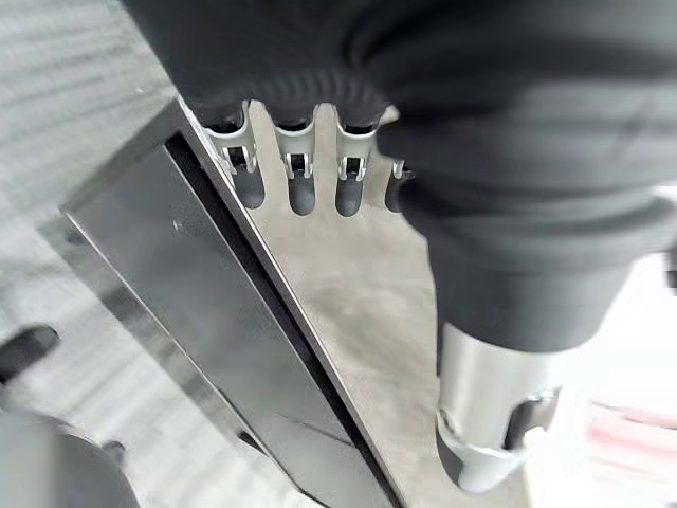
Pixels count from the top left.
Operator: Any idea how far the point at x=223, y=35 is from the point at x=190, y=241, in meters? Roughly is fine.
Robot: Approximately 0.36 m.
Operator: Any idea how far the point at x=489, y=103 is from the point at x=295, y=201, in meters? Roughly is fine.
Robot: Approximately 0.14 m.
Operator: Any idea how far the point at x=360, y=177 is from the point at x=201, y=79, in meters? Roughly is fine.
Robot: Approximately 0.08 m.
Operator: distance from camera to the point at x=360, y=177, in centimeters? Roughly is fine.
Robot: Approximately 15 cm.
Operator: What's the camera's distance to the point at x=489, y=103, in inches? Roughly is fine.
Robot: Approximately 2 in.
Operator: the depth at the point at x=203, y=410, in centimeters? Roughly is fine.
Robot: Approximately 83 cm.
